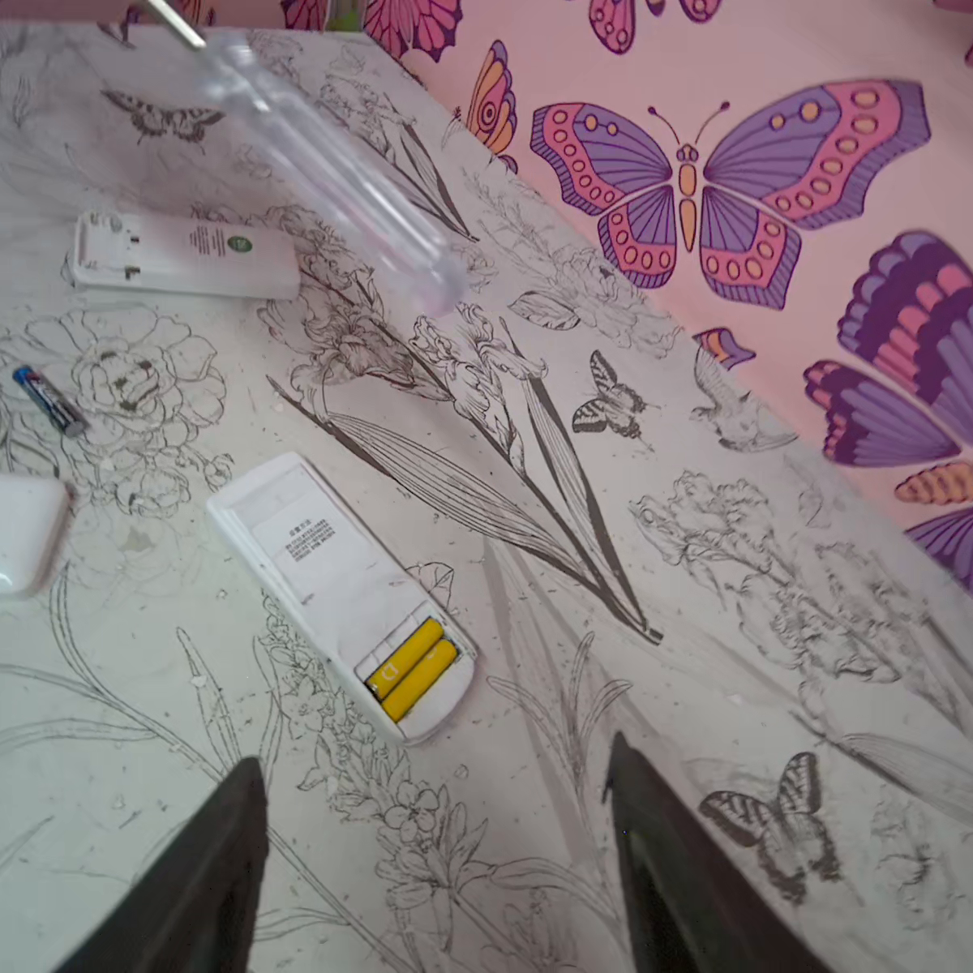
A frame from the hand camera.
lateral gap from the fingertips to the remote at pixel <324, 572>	left: 5.2 centimeters
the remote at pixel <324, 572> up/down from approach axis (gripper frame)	down: 7.0 centimeters
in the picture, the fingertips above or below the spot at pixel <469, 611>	below
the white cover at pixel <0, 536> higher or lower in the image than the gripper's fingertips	higher
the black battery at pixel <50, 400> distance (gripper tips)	27.4 centimeters
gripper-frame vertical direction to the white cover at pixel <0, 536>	down
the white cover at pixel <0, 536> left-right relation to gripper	left
